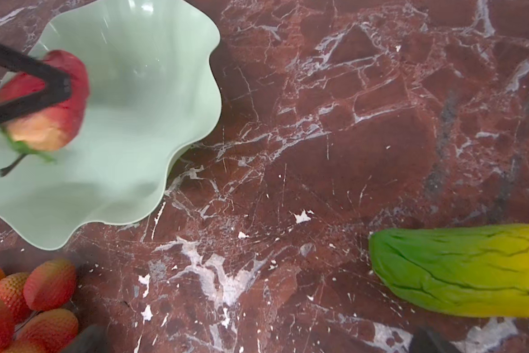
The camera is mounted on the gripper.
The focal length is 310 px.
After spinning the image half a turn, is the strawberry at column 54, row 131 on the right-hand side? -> yes
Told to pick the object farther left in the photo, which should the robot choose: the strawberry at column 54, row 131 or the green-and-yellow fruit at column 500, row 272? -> the strawberry
